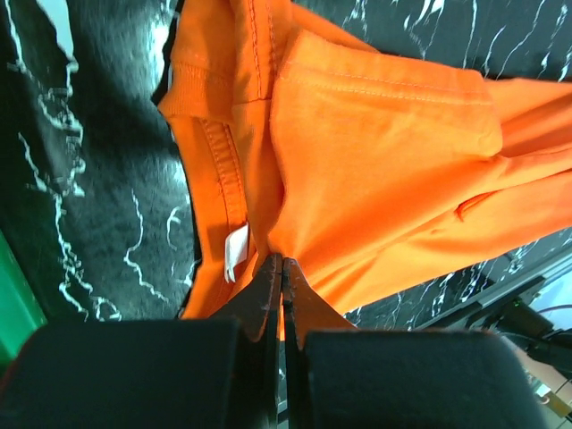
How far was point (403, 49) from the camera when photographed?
0.673 feet

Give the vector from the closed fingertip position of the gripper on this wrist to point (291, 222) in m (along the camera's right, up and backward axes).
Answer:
(0.004, 0.017, -0.023)

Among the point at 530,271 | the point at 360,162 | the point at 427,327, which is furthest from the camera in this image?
the point at 530,271

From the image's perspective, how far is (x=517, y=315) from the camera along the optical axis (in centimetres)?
54.6

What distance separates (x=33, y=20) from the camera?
0.120 meters

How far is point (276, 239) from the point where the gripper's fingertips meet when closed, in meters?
0.018

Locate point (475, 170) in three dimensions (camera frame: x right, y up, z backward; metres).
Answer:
(0.139, 0.035, -0.255)

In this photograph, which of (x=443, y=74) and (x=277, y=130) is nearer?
(x=277, y=130)

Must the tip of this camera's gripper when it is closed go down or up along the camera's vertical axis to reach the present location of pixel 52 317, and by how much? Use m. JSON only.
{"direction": "down", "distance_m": 0.034}

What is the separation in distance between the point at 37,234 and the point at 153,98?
0.082 m

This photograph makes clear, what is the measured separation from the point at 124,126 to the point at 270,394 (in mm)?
133

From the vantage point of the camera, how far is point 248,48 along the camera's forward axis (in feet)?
0.492

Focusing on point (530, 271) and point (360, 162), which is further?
point (530, 271)

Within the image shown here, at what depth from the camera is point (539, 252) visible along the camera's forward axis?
0.534 m

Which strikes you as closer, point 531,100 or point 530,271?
point 531,100

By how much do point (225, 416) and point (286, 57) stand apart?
15.2 centimetres

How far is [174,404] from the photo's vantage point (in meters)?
0.029

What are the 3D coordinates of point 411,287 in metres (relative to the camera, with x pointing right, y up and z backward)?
(0.135, -0.076, -0.377)

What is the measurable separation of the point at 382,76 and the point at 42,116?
159 millimetres

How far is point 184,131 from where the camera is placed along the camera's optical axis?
16.6 centimetres

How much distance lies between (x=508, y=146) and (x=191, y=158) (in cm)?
26.8

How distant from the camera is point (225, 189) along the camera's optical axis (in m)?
0.190

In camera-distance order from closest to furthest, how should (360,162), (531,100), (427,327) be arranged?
(360,162), (531,100), (427,327)

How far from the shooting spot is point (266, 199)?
6.60 inches

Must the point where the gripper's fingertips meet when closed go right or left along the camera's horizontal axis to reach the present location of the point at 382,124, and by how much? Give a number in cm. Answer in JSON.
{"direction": "right", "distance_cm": 5.6}

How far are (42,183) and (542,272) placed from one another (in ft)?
2.361

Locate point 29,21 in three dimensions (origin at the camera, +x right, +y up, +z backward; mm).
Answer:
(-90, 68, -120)
